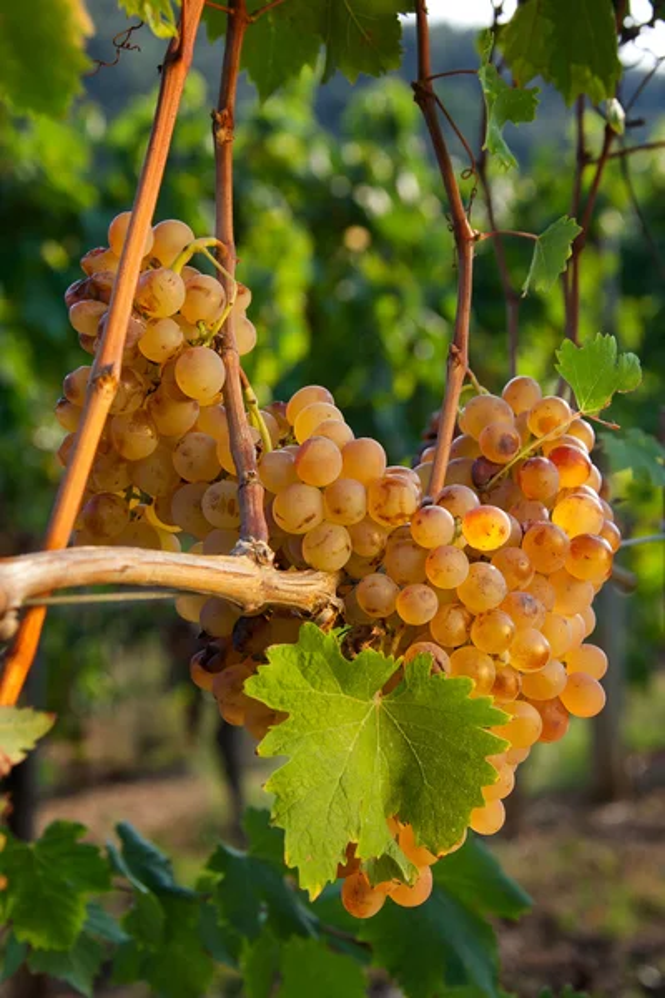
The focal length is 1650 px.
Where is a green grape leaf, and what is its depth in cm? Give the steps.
Position in the image: (368, 754)
Edges: (245, 687), (481, 794)
Span in the image = sqrt((481 - 245)**2 + (794 - 687)**2) = 259 px
Real span ~ 8.2 cm
Depth = focal length * real span / span in the image = 1650 * 8.2 / 259 = 52.2 cm
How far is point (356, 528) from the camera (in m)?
0.559
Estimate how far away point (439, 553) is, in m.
0.548
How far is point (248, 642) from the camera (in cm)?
54.5
